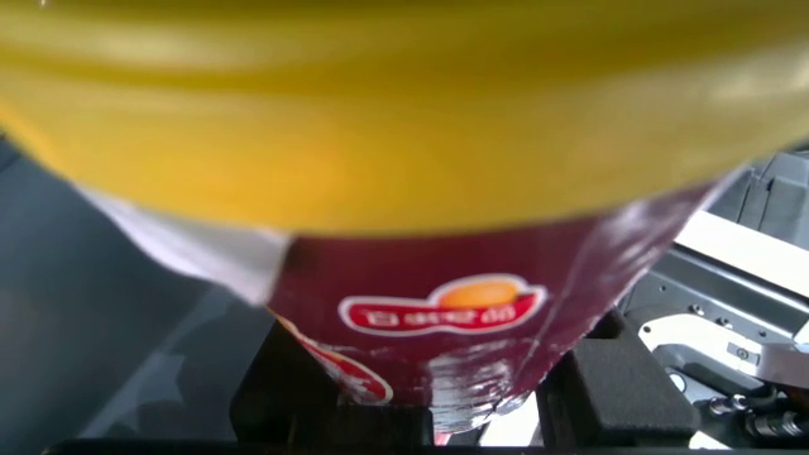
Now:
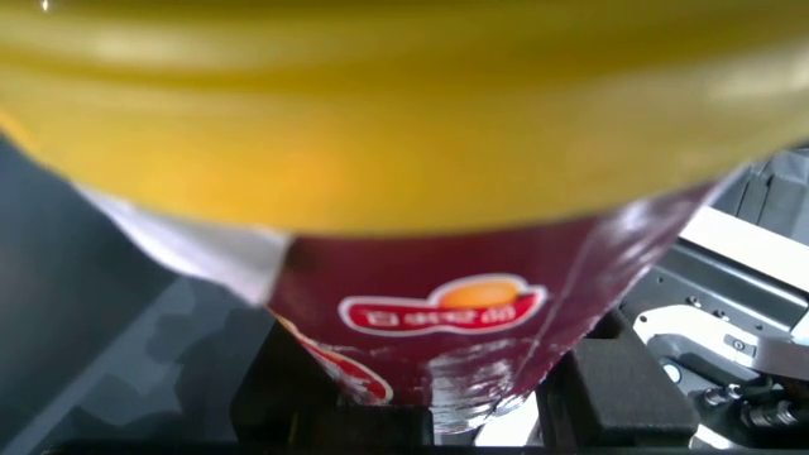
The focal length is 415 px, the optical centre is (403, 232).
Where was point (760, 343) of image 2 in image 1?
[763, 350]
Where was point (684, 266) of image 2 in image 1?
[684, 272]
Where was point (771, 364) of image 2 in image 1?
[775, 372]
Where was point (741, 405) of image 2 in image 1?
[745, 413]
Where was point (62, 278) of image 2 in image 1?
[65, 326]
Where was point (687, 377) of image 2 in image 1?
[691, 386]
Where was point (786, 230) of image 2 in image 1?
[788, 235]
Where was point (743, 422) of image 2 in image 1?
[748, 431]
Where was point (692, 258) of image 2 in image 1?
[692, 265]
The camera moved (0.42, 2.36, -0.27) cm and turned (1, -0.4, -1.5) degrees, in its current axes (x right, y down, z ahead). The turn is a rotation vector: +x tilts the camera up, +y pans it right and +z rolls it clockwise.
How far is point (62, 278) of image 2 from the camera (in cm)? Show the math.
Match in image 1: (65, 326)
Lens distortion: small
Corrected for the turn = (65, 326) rotated by (-1, 0.4, 1.5) degrees = (66, 324)
Parallax in y = 324 - 278 = 46 px
Pixels from centre = 324 - 232 = 92 px
Depth = (focal length × move down - pixels from centre × move ahead) / parallax = (415 × 2.36 - 92 × (-0.27)) / 46 = (979.4 - (-24.84)) / 46 = 1004.24 / 46 = 21.8 cm
